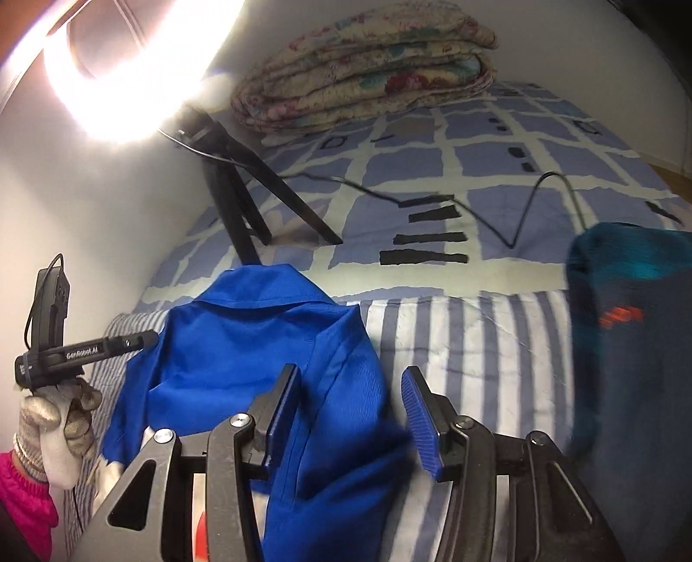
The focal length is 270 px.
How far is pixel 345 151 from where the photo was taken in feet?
1.621

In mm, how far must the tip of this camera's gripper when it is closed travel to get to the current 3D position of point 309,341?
55

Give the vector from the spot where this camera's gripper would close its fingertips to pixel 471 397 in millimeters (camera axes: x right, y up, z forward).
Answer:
(79, -26, 16)

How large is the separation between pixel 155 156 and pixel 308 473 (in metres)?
0.725

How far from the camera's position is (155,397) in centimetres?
18.6

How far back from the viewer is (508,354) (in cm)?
15.1

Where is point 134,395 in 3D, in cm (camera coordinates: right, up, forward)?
(-22.0, -10.4, 21.0)

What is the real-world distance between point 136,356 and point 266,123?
0.761 metres

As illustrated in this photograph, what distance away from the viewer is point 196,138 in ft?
0.582

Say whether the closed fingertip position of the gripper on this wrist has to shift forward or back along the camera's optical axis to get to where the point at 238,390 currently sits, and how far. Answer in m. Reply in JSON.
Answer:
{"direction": "forward", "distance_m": 0.040}

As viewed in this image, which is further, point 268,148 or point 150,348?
point 268,148

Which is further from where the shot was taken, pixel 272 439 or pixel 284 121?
pixel 284 121

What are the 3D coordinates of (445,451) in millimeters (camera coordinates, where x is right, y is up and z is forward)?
(31, -46, 66)

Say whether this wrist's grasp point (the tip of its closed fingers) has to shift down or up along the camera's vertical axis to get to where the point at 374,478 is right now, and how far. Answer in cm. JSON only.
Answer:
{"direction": "down", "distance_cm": 5.3}

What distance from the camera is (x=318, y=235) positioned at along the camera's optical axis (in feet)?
1.057

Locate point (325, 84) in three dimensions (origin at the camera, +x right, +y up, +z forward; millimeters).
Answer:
(-44, 595, 579)

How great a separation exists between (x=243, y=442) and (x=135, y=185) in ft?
2.188

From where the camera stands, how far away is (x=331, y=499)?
0.338ft

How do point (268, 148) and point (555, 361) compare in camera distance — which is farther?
point (268, 148)

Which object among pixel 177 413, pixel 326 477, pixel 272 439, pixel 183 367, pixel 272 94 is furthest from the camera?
pixel 272 94

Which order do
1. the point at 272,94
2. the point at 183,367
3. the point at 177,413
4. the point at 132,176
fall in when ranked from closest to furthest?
the point at 177,413
the point at 183,367
the point at 132,176
the point at 272,94

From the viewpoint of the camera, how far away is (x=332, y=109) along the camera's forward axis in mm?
642

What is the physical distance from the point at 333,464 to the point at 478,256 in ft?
0.651

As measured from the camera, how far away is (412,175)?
347mm

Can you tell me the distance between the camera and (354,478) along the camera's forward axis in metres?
0.110

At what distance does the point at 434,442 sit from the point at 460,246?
0.659ft

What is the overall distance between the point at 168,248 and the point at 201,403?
0.546 metres
